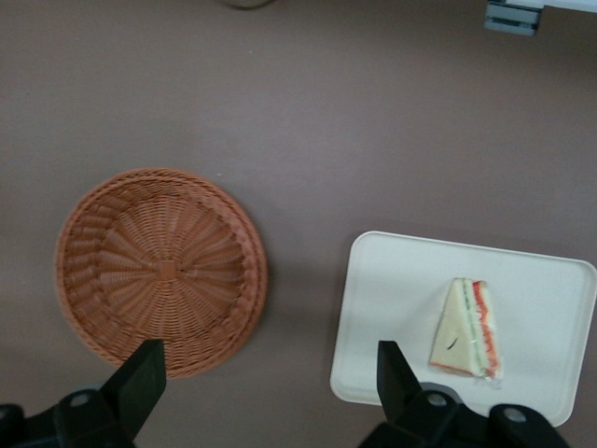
From this vantage point, how far off is the basket located at (160, 269)? (in centimeters)
Answer: 53.0 centimetres
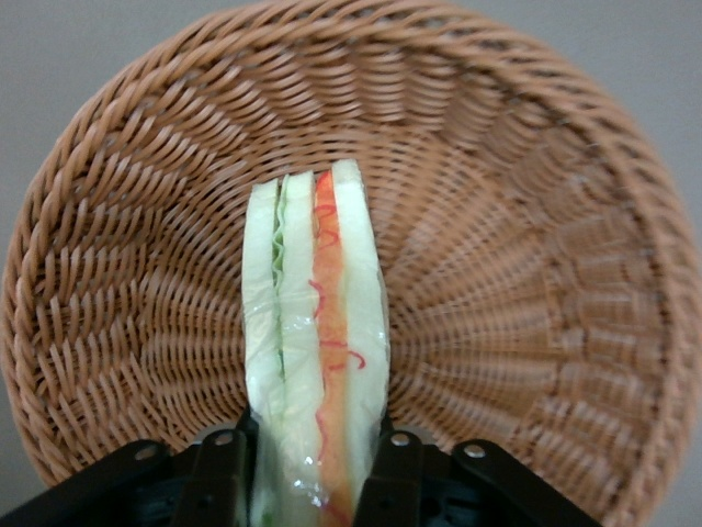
From this vantage point, how far off is pixel (414, 107)? (in centimeters)
Answer: 18.6 centimetres
